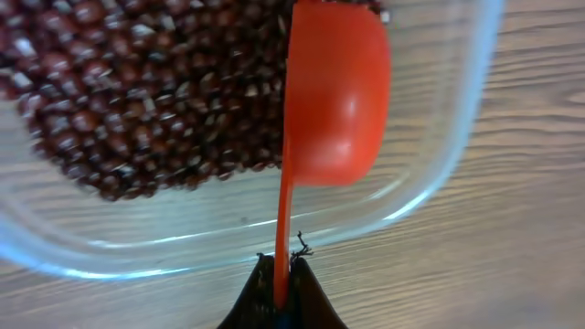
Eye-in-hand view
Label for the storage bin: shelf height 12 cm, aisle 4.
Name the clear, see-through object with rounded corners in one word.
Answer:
Container
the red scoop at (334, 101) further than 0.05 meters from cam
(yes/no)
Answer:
yes
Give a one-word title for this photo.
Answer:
Scooping
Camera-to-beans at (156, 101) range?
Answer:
0.112 meters
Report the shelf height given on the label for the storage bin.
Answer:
The shelf height is 12 cm.
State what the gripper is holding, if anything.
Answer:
The gripper is holding the handle of a red scoop.
